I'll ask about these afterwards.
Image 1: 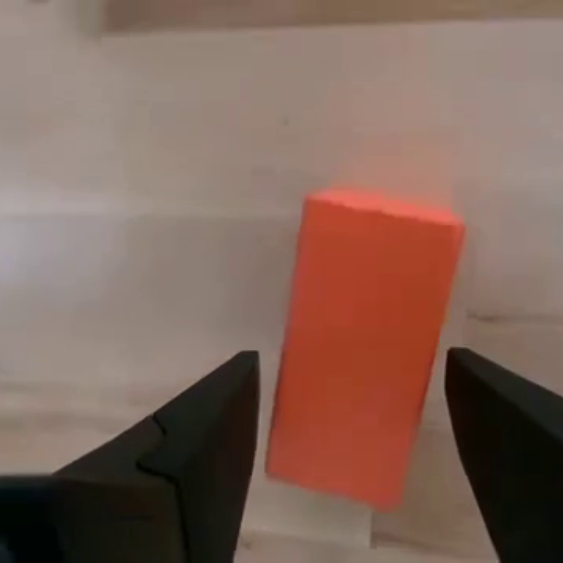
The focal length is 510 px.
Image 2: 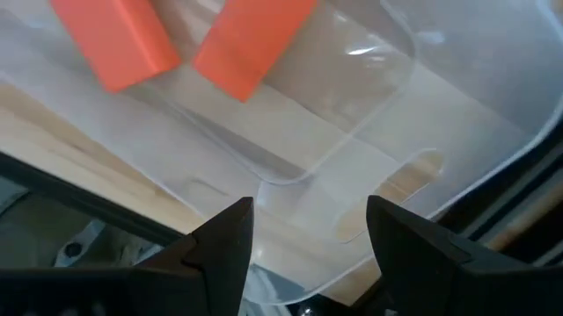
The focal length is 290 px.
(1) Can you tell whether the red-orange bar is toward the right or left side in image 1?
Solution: Right
